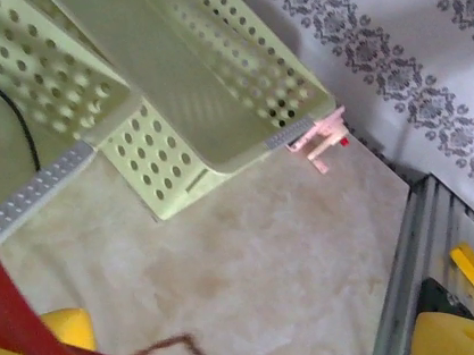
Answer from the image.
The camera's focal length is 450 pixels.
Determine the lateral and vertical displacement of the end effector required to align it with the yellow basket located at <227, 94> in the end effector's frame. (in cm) left by 2.7, then down by 6.7
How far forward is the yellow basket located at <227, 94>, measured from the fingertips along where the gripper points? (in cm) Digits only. 40.7
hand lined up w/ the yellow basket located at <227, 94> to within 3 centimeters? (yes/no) no
